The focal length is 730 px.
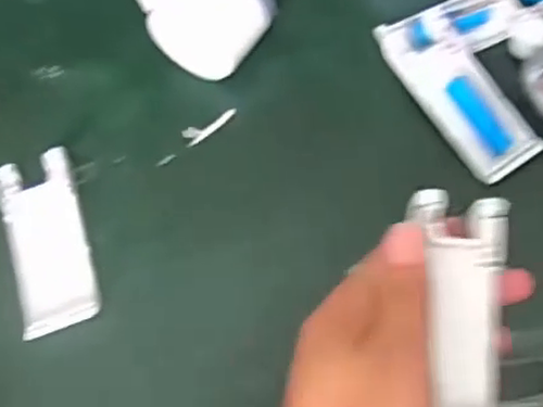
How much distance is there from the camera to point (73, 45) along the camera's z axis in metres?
0.48

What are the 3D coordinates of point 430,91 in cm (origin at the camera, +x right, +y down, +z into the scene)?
(9.4, -6.6, 42.2)

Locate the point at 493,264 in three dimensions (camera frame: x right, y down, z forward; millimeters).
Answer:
(100, 27, 322)

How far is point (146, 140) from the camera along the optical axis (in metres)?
0.45

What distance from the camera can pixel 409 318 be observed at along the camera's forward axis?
0.949ft

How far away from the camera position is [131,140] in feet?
1.49

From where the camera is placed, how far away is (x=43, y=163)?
0.45 metres

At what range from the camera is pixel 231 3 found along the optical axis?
429mm

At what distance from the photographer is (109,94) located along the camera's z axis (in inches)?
18.44

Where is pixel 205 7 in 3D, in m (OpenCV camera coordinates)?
(-0.038, -0.116, 0.431)

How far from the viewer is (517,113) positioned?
41.5cm

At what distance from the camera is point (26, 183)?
443 millimetres

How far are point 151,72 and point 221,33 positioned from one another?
0.192 feet
